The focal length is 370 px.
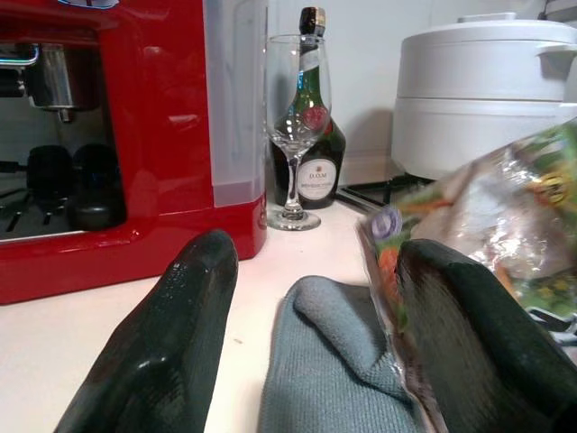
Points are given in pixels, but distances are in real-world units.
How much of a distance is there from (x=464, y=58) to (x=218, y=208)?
0.309 meters

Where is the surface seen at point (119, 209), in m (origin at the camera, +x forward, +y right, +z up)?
(0.289, -0.136, 0.006)

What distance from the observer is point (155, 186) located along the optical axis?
0.283 meters

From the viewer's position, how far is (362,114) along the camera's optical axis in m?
0.593

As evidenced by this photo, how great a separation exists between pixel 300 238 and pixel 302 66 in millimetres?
219

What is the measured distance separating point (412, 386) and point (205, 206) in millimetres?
206

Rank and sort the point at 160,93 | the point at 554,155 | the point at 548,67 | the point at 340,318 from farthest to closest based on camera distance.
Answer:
the point at 548,67 > the point at 160,93 > the point at 340,318 > the point at 554,155

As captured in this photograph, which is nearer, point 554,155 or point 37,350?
point 554,155

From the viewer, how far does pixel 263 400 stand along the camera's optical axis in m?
0.171

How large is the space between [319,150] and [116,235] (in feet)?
0.861

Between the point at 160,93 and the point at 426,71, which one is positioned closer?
the point at 160,93

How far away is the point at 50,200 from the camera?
35.3 centimetres

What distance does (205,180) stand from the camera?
297mm

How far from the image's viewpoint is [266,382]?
181 mm

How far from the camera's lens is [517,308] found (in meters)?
0.065

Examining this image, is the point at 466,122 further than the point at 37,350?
Yes

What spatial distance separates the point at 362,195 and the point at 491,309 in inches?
17.98

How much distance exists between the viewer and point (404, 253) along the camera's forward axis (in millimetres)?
101

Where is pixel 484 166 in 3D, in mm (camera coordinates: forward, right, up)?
(164, 88, 23)

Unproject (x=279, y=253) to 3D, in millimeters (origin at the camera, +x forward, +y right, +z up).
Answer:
(356, -10, -34)

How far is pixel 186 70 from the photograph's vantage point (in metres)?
0.267

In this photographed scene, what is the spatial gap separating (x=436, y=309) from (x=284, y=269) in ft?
0.801

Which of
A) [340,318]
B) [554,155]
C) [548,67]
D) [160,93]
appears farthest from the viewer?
[548,67]
